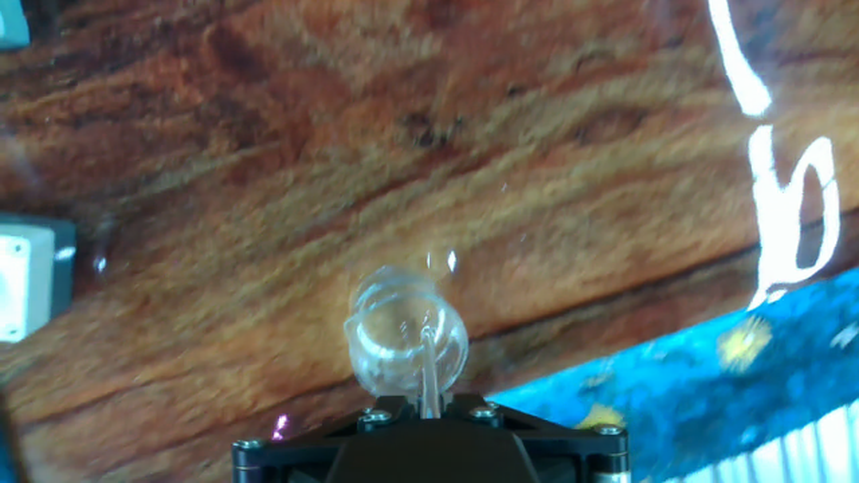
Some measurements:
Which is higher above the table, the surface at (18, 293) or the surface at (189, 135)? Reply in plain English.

The surface at (18, 293) is higher.

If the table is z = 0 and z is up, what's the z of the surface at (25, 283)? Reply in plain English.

Its height is 0.085 meters.

